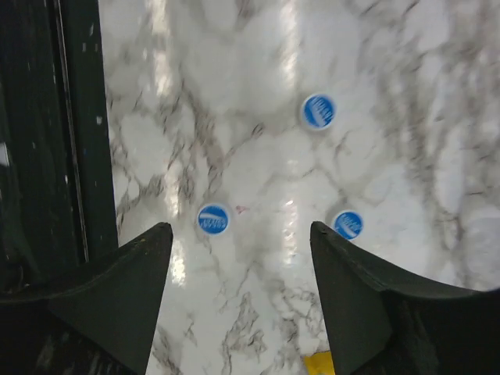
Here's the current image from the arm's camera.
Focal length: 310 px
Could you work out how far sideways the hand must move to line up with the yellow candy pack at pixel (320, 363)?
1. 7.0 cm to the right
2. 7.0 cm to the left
1.
